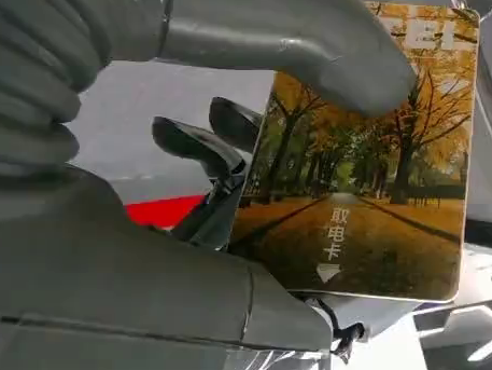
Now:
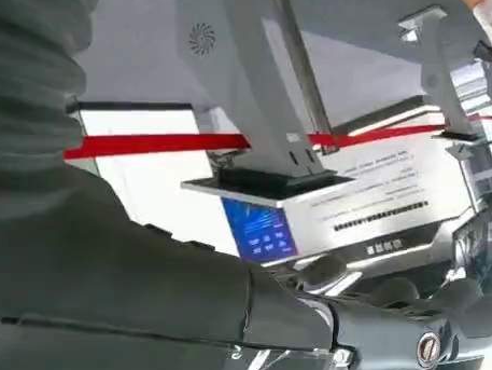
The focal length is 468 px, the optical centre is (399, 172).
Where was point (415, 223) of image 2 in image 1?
out of view
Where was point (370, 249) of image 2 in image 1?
out of view
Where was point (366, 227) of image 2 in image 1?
out of view
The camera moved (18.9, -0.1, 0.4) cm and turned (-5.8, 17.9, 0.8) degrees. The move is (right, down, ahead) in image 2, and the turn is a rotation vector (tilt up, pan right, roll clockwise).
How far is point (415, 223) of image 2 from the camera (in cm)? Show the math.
Same point in image 1: out of view, so can't triangulate
Estimated depth ≈ 765.8 cm
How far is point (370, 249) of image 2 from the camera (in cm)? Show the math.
Same point in image 1: out of view, so can't triangulate
Estimated depth ≈ 783.4 cm
